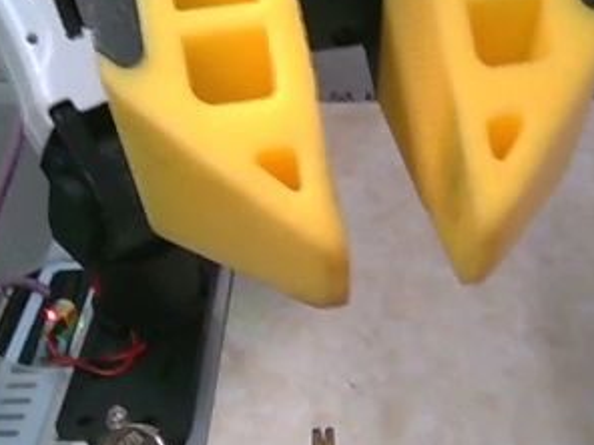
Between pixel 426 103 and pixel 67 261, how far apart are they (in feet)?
1.504

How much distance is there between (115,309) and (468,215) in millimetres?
375

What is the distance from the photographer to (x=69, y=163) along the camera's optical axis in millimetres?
385

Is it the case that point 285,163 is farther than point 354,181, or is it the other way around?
point 354,181

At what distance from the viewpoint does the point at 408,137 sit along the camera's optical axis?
0.132 m

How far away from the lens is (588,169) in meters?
0.586

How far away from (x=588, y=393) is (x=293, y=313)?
0.581 feet

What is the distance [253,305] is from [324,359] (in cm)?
6.3

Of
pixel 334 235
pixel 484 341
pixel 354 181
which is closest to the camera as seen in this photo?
pixel 334 235

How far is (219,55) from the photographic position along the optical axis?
102 millimetres

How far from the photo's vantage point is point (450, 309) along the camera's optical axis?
480mm

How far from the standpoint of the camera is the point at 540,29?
10.4cm

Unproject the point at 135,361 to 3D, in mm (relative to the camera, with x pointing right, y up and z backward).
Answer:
(-92, -80, -453)

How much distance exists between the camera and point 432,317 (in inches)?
18.76

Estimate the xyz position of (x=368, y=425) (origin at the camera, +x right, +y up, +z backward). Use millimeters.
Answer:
(38, -108, -417)

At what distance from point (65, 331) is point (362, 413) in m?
0.189

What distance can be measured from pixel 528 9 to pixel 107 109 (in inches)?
12.38

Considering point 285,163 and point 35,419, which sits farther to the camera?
point 35,419

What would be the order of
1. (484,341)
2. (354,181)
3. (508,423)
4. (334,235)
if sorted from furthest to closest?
(354,181) → (484,341) → (508,423) → (334,235)

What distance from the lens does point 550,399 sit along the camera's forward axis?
42.3 cm

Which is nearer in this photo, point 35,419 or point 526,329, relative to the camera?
point 35,419

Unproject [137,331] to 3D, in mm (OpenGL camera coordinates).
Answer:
(-92, -63, -458)

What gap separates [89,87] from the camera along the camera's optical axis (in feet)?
1.287
